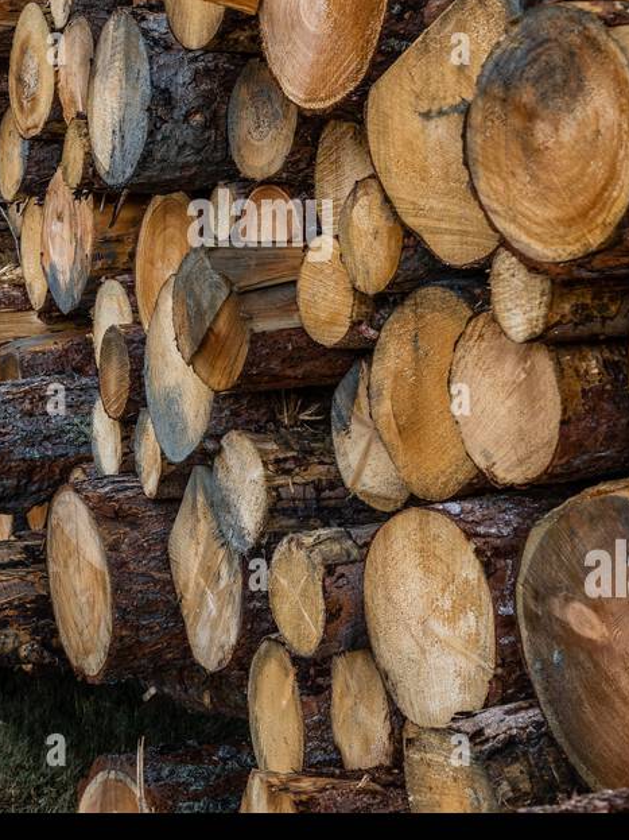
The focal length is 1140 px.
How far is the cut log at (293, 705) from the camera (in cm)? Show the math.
Edge pixels: (276, 640), (289, 773)
Actual span ≈ 26.2 cm
Apparent span = √((289 − 276)² + (773 − 640)²) = 134 px
Distance from the camera = focal length × actual span ÷ apparent span = 1140 × 26.2 ÷ 134 = 222.9 cm
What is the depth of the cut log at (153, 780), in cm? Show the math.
Edge pixels: (83, 780), (248, 779)
Actual span ≈ 37.1 cm
Apparent span = √((248 − 83)² + (780 − 779)²) = 165 px
Distance from the camera = focal length × actual span ÷ apparent span = 1140 × 37.1 ÷ 165 = 256.3 cm
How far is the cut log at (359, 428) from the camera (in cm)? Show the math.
Edge pixels: (346, 373), (392, 513)
Actual span ≈ 28.2 cm
Apparent span = √((392 − 346)² + (513 − 373)²) = 147 px
Distance from the camera = focal length × actual span ÷ apparent span = 1140 × 28.2 ÷ 147 = 218.7 cm
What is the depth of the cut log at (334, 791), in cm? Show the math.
Edge pixels: (242, 794), (404, 794)
Actual span ≈ 28.4 cm
Apparent span = 404 − 242 = 162 px
Distance from the camera = focal length × actual span ÷ apparent span = 1140 × 28.4 ÷ 162 = 199.9 cm
